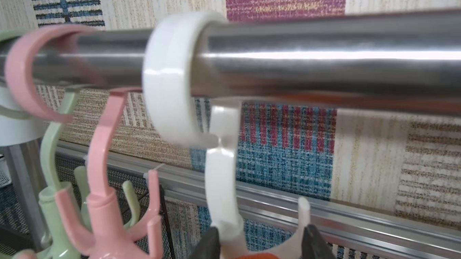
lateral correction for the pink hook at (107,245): Left
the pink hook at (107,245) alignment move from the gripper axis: 3.2 inches to the left, 1.0 inches down
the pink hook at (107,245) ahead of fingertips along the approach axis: 0.6 inches
